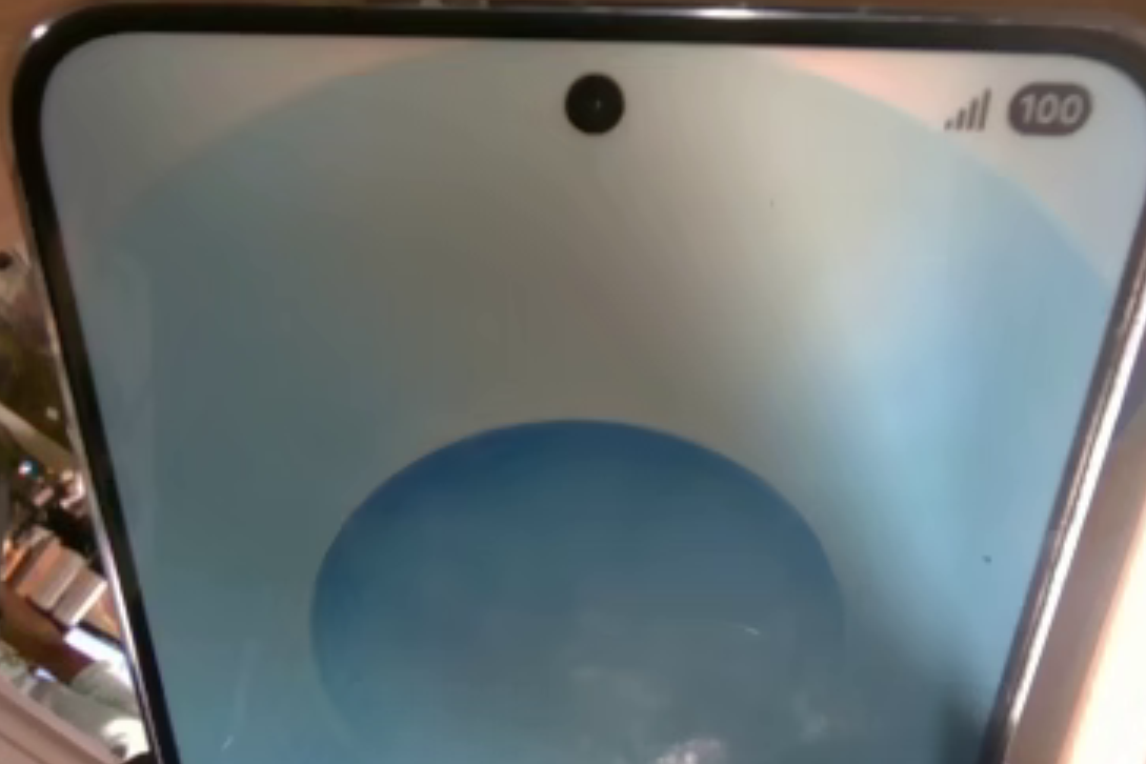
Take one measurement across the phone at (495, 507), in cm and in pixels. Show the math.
True size ≈ 6.9 cm
Edges: (97, 502), (1078, 515)
Apparent size = √((1078 − 97)² + (515 − 502)²) = 981 px
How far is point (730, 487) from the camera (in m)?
0.071
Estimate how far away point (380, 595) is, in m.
0.075
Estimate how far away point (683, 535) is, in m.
0.073
